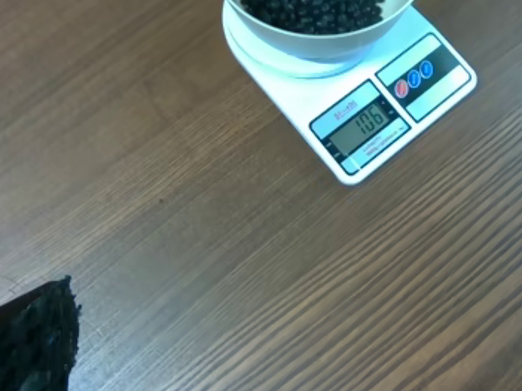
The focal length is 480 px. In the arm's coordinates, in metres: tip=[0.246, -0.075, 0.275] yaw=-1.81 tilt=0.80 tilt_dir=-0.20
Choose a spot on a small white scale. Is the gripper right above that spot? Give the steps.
Small white scale: at (362, 103)
Where the gripper would land: (322, 311)
Error right in the image ≈ 0.032 m
Error up in the image ≈ 0.163 m
Image right, in the arm's axes = (cos(yaw), sin(yaw)) = (cos(-1.81), sin(-1.81)) = (-0.237, -0.972)
Image up, in the arm's axes = (-sin(yaw), cos(yaw)) = (0.972, -0.237)
Move = error right * image right + error up * image up = 0.032 * (-0.237, -0.972) + 0.163 * (0.972, -0.237) = (0.151, -0.070) m
New position = tip + move = (0.246, -0.075) + (0.151, -0.070) = (0.397, -0.145) m
Distance to move = sqrt(0.151^2 + (-0.070)^2) = 0.166 m
Lined up (within 0.02 m)? 0.166 >= 0.02, so no
